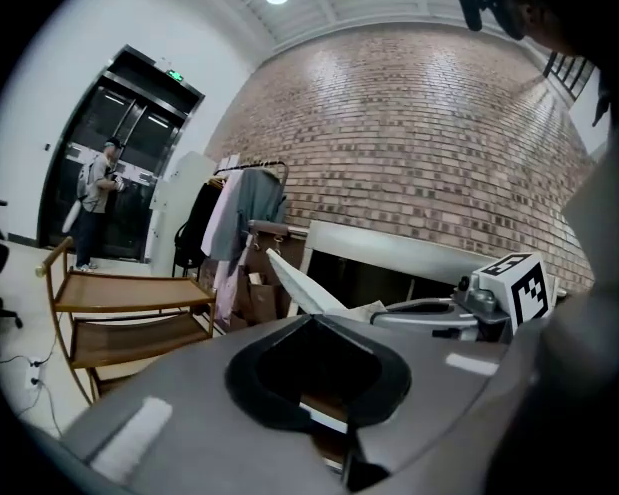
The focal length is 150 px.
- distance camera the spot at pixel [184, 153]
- I'd say 76.4 inches.
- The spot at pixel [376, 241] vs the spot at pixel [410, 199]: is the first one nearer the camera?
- yes
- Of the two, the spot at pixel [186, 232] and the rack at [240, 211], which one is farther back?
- The spot at pixel [186, 232], by depth.
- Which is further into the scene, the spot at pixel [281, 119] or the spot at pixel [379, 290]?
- I think the spot at pixel [281, 119].
